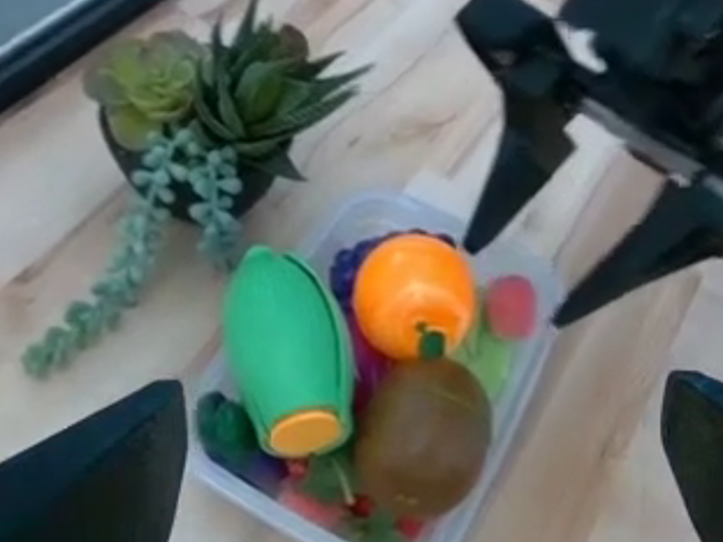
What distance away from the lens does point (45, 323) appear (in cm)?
37.4

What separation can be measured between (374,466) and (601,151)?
307 mm

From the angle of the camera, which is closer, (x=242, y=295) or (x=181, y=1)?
(x=242, y=295)

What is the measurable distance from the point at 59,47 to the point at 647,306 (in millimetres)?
392

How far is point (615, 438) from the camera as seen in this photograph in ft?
1.23

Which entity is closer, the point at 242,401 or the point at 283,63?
the point at 242,401

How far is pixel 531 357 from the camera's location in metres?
0.33

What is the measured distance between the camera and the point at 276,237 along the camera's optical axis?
0.42 meters

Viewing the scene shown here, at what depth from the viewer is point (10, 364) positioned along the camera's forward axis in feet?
1.18

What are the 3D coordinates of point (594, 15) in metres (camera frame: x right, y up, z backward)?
(0.080, 0.088, -0.259)

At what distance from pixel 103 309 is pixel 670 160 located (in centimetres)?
27.2

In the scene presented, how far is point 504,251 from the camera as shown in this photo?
39.3cm

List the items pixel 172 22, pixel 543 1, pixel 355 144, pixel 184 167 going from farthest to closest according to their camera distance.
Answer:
pixel 543 1 → pixel 172 22 → pixel 355 144 → pixel 184 167

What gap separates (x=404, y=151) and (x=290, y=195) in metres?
0.08

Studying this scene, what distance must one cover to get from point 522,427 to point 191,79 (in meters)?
0.24

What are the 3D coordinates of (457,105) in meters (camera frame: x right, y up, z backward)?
(0.064, 0.111, -0.507)

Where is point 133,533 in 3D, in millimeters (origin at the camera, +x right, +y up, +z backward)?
(-27, -31, -87)

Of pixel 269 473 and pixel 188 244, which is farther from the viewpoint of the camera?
pixel 188 244

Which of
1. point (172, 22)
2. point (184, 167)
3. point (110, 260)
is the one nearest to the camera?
point (184, 167)

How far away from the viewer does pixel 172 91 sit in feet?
1.21

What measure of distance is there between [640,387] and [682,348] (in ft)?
0.13

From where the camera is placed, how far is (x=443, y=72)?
52.5 centimetres

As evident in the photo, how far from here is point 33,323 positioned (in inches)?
14.70
